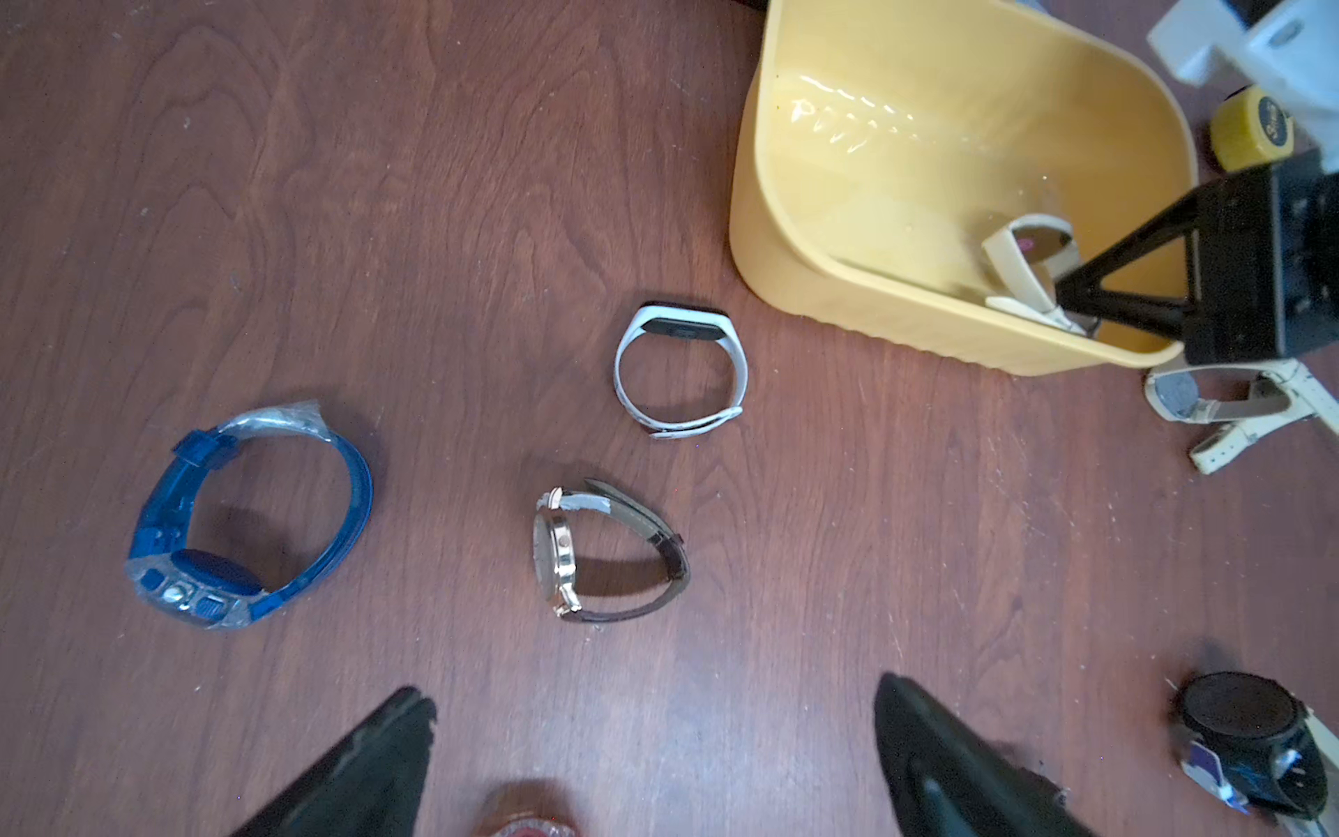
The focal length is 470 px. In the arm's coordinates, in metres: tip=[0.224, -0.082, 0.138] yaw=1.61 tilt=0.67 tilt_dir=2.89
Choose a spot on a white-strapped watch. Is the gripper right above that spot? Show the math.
White-strapped watch: pixel (671, 321)
Where the gripper would land: (602, 589)
Gap right in the image ≈ 0.030 m
Gap up in the image ≈ 0.119 m
Image right, in the arm's axes = (cos(yaw), sin(yaw)) = (cos(1.61), sin(1.61)) = (-0.039, 0.999)
Image up, in the arm's axes = (-sin(yaw), cos(yaw)) = (-0.999, -0.039)
Move = gap right × image right + gap up × image up = 0.030 × (-0.039, 0.999) + 0.119 × (-0.999, -0.039) = (-0.120, 0.025) m
New position = tip + move = (0.224, -0.082) + (-0.120, 0.025) = (0.104, -0.057) m
Distance to move = √((-0.120)² + 0.025²) = 0.123 m
Lined up (within 0.02 m)? 0.123 ≥ 0.02, so no
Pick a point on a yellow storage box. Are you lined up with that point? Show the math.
Yellow storage box: pixel (932, 120)
Where the gripper would land: (602, 589)
Gap right in the image ≈ 0.196 m
Gap up in the image ≈ 0.256 m
Image right, in the arm's axes = (cos(yaw), sin(yaw)) = (cos(1.61), sin(1.61)) = (-0.039, 0.999)
Image up, in the arm's axes = (-sin(yaw), cos(yaw)) = (-0.999, -0.039)
Move = gap right × image right + gap up × image up = 0.196 × (-0.039, 0.999) + 0.256 × (-0.999, -0.039) = (-0.263, 0.186) m
New position = tip + move = (0.224, -0.082) + (-0.263, 0.186) = (-0.039, 0.104) m
Distance to move = √((-0.263)² + 0.186²) = 0.322 m
Lined up (within 0.02 m)? 0.322 ≥ 0.02, so no
